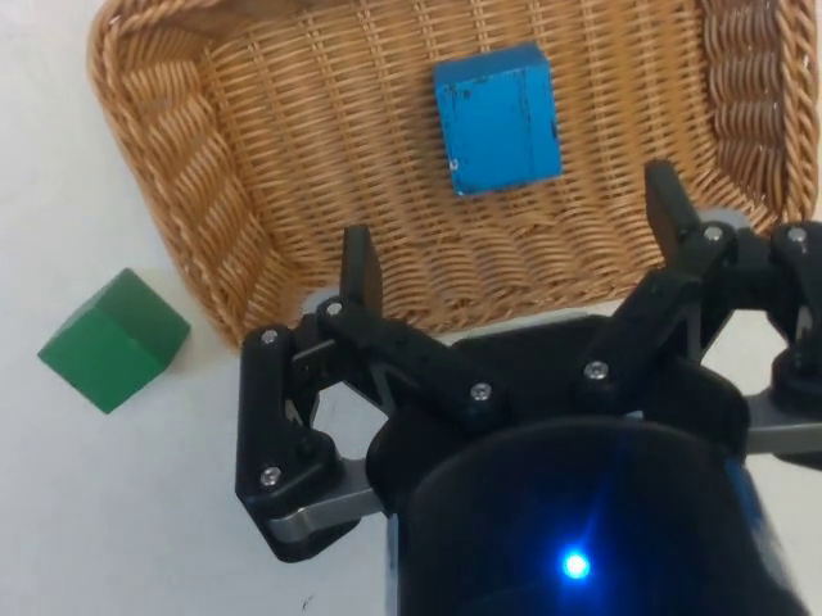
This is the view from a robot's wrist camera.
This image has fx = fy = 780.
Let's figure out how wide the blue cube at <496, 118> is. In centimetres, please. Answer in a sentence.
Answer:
The width of the blue cube at <496, 118> is 5.0 cm.
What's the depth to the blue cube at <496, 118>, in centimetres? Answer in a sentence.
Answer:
The camera sees the blue cube at <496, 118> at a depth of 34.2 cm.
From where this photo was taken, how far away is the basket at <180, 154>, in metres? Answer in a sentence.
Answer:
The basket at <180, 154> appears at a camera distance of 0.374 m.
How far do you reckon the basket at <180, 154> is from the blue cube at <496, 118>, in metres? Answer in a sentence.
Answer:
Measured point to point, the basket at <180, 154> and the blue cube at <496, 118> are 0.151 m apart.
